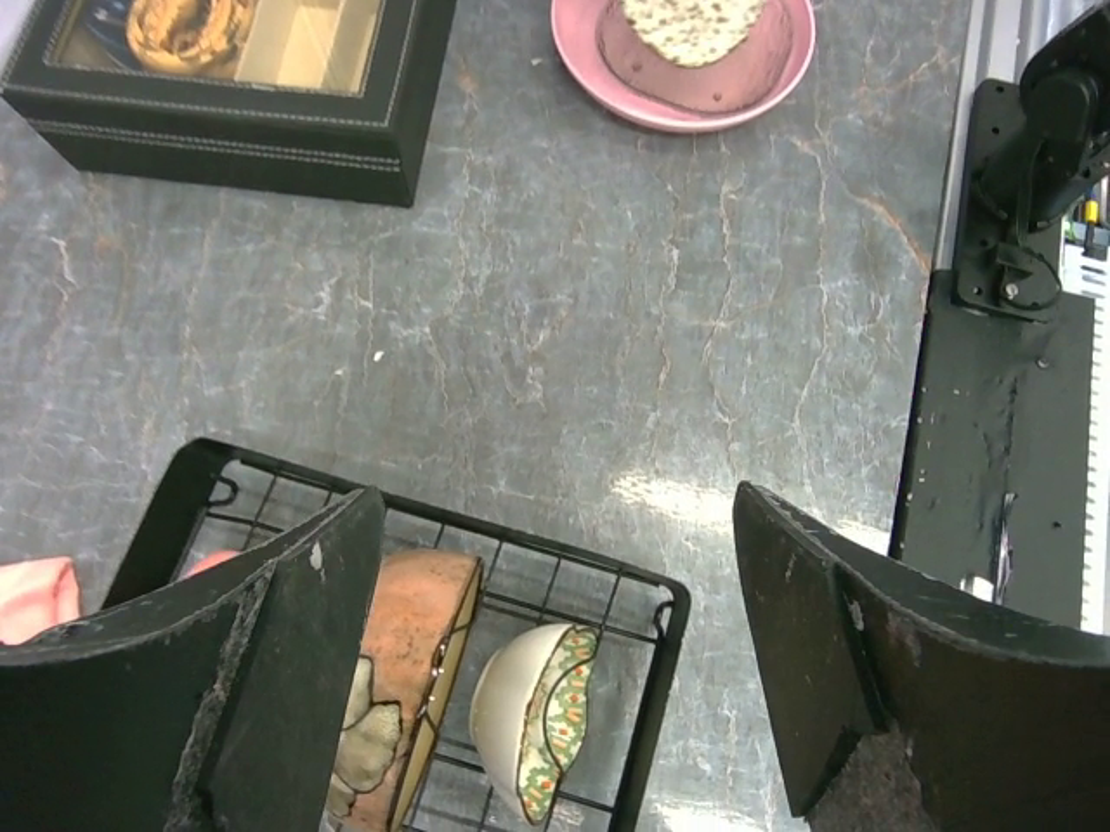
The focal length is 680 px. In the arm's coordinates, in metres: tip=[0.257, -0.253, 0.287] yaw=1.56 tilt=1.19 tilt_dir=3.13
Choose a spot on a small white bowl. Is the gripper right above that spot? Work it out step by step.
Small white bowl: at (533, 685)
Where the gripper would land: (570, 590)
Offset right in the picture ~ -0.016 m
Offset up in the picture ~ -0.048 m
Picture right, in the arm's axes = (cos(yaw), sin(yaw)) = (cos(1.56), sin(1.56)) = (0.011, 1.000)
Picture up, in the arm's axes = (-sin(yaw), cos(yaw)) = (-1.000, 0.011)
Move = offset right * picture right + offset up * picture up = -0.016 * (0.011, 1.000) + (-0.048) * (-1.000, 0.011) = (0.048, -0.017) m
Target = tip + move = (0.257, -0.253) + (0.048, -0.017) = (0.305, -0.270) m
Distance to move = sqrt(0.048**2 + (-0.017)**2) = 0.051 m
Lined up (within 0.02 m)? 0.051 >= 0.02, so no
